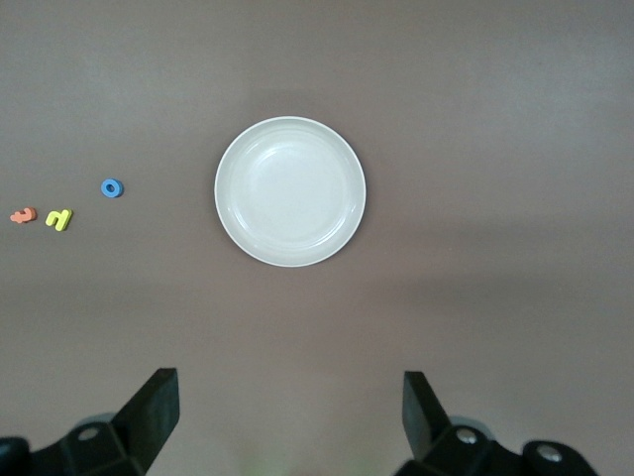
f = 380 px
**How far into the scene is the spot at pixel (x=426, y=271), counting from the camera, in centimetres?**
Approx. 55.2 centimetres

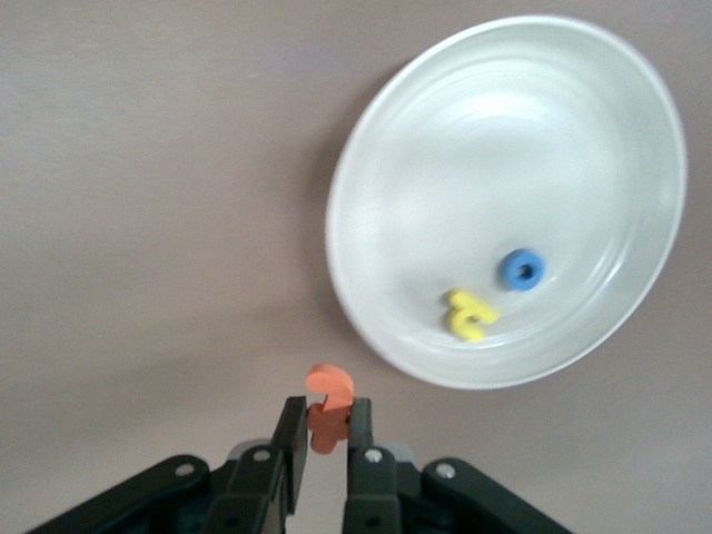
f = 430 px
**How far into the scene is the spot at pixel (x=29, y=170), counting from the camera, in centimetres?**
Approx. 20.7 centimetres

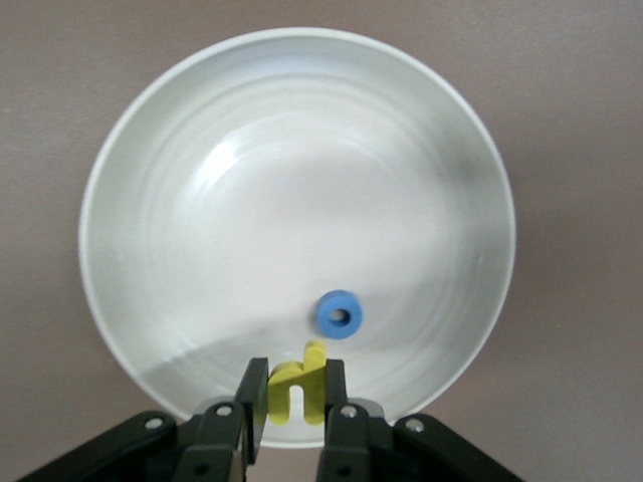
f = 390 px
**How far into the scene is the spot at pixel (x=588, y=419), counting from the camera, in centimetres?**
Approx. 24.2 centimetres

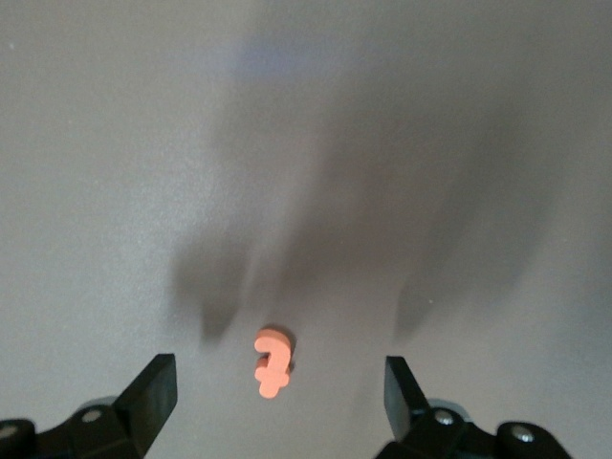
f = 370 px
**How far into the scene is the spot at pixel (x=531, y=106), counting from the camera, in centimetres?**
Approx. 15.8 centimetres

